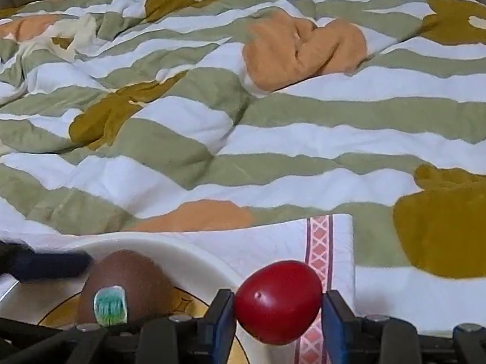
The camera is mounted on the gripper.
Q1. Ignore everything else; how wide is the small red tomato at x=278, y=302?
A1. I'd say 3.1 cm.

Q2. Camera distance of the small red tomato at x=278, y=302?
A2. Close to 13.4 cm.

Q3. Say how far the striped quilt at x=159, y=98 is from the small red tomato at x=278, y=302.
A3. About 56.6 cm, straight-line.

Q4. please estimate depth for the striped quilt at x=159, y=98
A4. Roughly 63.4 cm.

